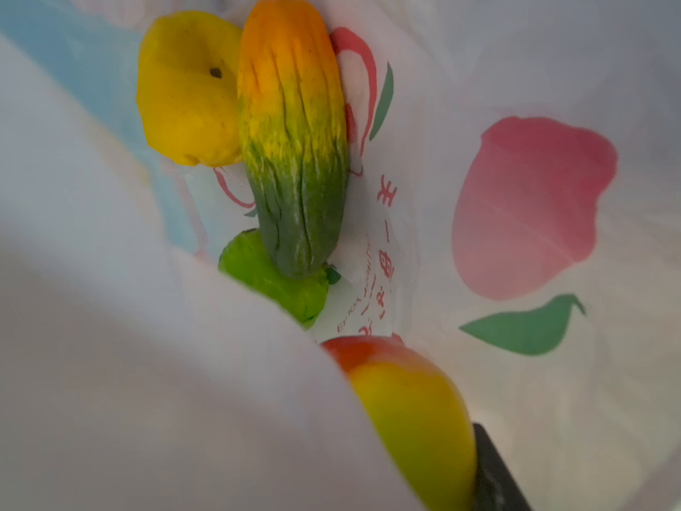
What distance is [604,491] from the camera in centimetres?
15.5

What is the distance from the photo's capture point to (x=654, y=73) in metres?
0.093

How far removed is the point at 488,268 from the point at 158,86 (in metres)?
0.178

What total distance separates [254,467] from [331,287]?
0.583 ft

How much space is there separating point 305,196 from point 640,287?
0.137 metres

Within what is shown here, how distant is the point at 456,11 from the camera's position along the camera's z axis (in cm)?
12.6

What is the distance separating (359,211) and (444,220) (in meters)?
0.054

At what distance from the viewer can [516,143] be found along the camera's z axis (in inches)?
5.03

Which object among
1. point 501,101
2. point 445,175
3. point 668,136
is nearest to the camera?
point 668,136

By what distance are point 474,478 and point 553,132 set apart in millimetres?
104

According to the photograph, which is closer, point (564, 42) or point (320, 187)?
point (564, 42)

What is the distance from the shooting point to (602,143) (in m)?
0.109

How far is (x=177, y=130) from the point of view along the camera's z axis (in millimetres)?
190

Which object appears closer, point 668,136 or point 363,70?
point 668,136

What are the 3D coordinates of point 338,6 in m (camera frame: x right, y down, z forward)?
(0.000, -0.105, 0.161)

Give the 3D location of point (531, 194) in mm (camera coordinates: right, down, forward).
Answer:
(72, -21, 130)

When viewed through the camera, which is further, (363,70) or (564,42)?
(363,70)

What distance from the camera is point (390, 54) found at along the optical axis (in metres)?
0.151

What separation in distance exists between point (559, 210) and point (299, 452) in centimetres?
11.3

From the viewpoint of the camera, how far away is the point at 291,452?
0.086 m

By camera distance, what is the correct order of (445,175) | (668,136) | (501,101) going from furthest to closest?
(445,175) > (501,101) > (668,136)

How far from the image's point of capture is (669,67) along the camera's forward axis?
0.091 metres

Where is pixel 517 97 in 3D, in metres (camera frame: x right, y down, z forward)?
(0.063, -0.052, 0.122)
